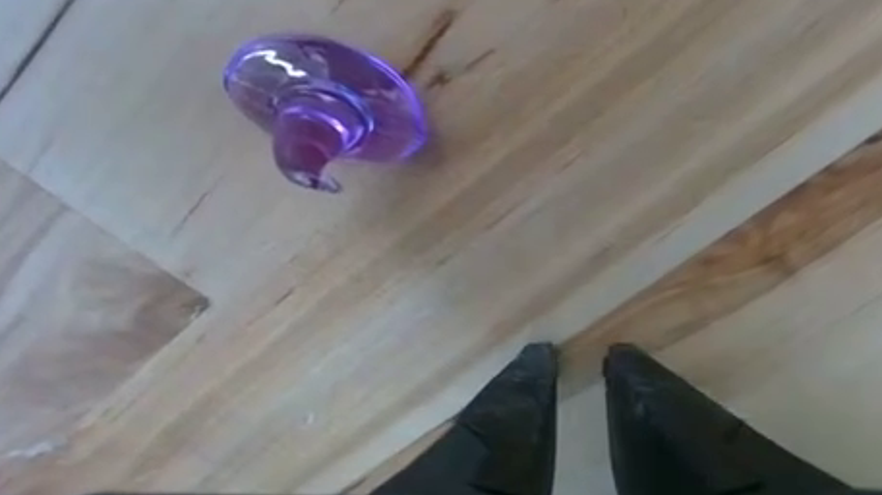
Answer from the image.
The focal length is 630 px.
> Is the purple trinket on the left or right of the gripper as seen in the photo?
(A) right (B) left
B
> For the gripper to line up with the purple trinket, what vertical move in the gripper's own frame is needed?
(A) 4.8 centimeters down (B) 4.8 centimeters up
B
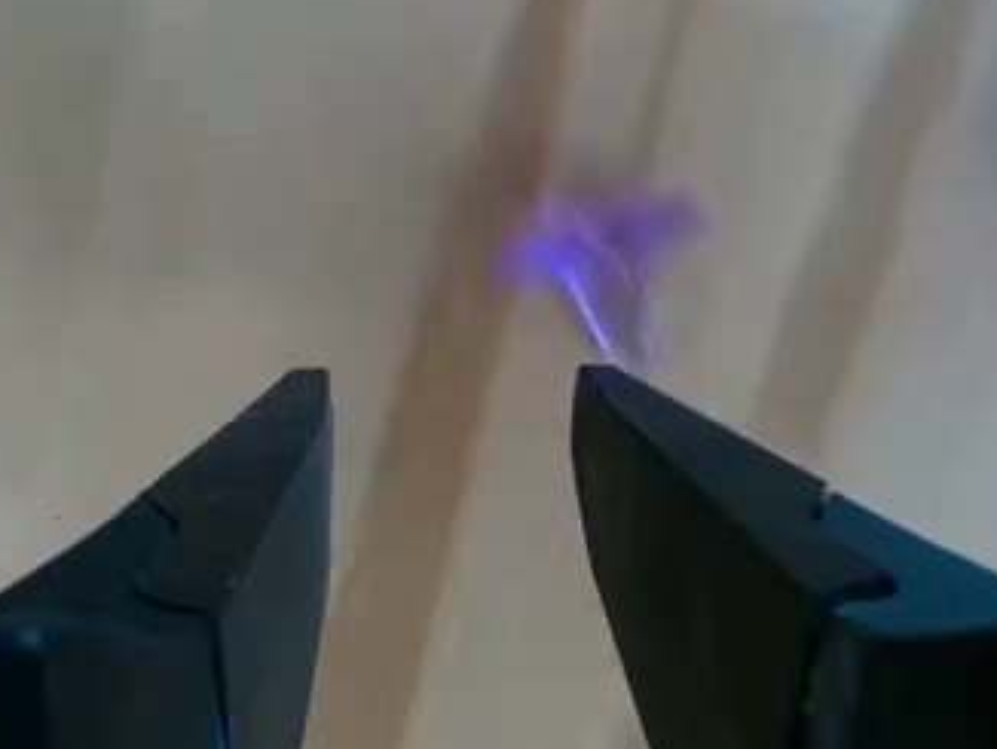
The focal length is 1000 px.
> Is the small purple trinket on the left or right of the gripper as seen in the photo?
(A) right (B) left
A
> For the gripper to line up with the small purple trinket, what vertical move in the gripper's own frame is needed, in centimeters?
1.0 centimeters up.
